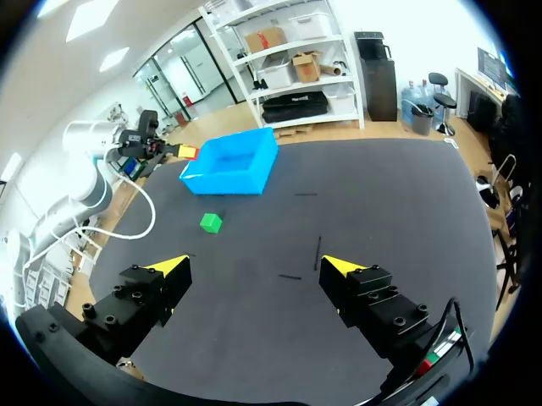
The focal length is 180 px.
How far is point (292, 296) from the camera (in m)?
0.230
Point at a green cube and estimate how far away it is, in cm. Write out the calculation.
Location: (210, 222)
Edge pixels: (206, 232), (215, 213)
Size in pixels = √((215 − 206)² + (232 − 213)²) = 21 px
Actual size ≈ 4.4 cm
Depth = focal length × actual size ÷ size in pixels = 180 × 4.4 ÷ 21 = 37.7 cm
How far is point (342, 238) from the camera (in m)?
0.260
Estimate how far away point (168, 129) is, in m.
4.015
